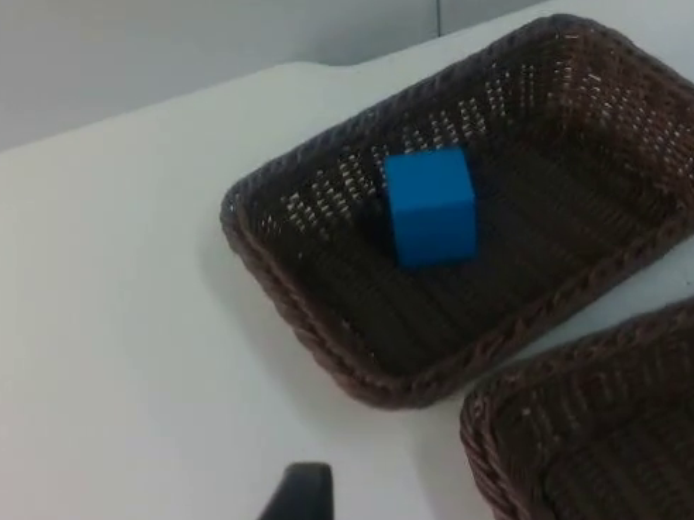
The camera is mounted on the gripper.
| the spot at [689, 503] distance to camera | 17in |
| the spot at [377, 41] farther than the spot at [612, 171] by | 6in |
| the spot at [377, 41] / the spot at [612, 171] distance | 9in |
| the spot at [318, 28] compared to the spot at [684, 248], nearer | the spot at [684, 248] |
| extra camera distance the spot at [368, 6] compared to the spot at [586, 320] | 7in |
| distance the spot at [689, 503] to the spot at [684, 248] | 7in |
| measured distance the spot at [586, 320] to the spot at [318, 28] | 13in |
